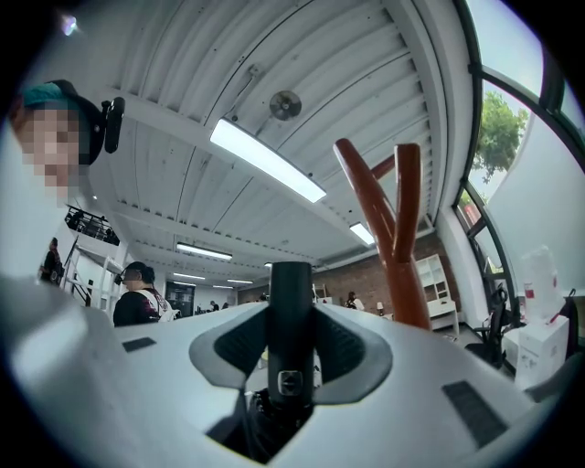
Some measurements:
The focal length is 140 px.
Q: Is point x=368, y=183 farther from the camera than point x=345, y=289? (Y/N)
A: N
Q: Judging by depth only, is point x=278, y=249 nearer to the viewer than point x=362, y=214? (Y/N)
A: N
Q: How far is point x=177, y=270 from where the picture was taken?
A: 4.47 m
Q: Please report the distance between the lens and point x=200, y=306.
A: 4.70 m
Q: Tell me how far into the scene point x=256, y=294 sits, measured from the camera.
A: 5.18 m
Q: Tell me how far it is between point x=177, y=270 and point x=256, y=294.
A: 3.37 m
